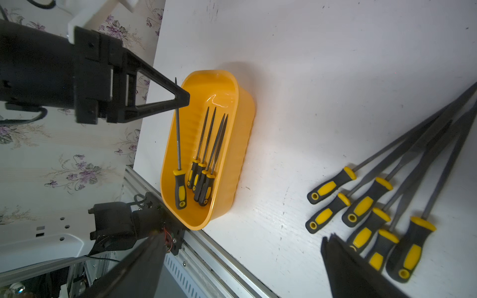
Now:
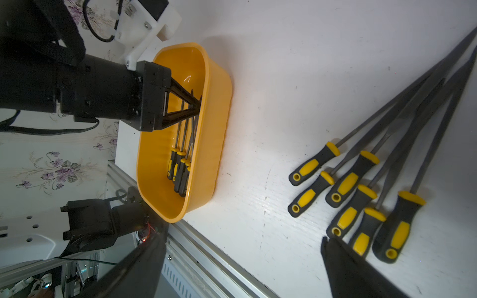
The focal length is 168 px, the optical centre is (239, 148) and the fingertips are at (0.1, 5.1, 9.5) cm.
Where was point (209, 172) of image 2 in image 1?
[230, 185]
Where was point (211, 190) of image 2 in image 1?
[230, 202]
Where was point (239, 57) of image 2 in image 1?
[263, 83]
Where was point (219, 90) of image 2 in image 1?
[245, 111]
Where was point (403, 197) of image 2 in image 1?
[415, 222]
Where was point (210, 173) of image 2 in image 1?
[231, 186]
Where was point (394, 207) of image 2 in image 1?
[406, 230]
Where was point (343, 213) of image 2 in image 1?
[358, 233]
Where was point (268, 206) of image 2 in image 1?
[286, 221]
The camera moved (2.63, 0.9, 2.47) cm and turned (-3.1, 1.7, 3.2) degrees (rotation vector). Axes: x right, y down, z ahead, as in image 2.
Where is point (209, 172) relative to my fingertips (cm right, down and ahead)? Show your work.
Match in image 1: (230, 185)
Lens distortion: small
Corrected for the turn = (230, 185) rotated by (3.1, -1.7, -3.2) degrees = (227, 176)
Parallax in x = 227 − 209 = 18 px
Pixels from centre = 227 − 239 = -12 px
Depth = (focal length × move right − pixels from centre × move ahead) / parallax = (168 × 2.63 − (-12) × 2.47) / 18 = (441.84 − (-29.64)) / 18 = 471.48 / 18 = 26.2 cm
Right of the camera = (x − centre x) × depth / focal length = (209 − 239) × 26.2 / 168 = -4.7 cm
Down from the camera = (y − centre y) × depth / focal length = (172 − 148) × 26.2 / 168 = 3.7 cm
From the fingertips = (right, down, depth) − fingertips = (-4.7, 3.7, 26.2) − (0.1, 5.1, 9.5) = (-4.8, -1.4, 16.7) cm
Between the fingers? no
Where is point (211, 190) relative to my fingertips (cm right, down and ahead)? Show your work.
Match in image 1: (230, 202)
Lens distortion: small
Corrected for the turn = (230, 202) rotated by (3.1, -1.7, -3.2) degrees = (228, 193)
Parallax in x = 228 − 211 = 17 px
Pixels from centre = 228 − 239 = -11 px
Depth = (focal length × move right − pixels from centre × move ahead) / parallax = (168 × 2.63 − (-11) × 2.47) / 17 = (441.84 − (-27.17)) / 17 = 469.01 / 17 = 27.6 cm
Right of the camera ≈ -4.6 cm
Down from the camera ≈ 6.6 cm
From the fingertips = (right, down, depth) − fingertips = (-4.6, 6.6, 27.6) − (0.1, 5.1, 9.5) = (-4.7, 1.5, 18.1) cm
Between the fingers? no
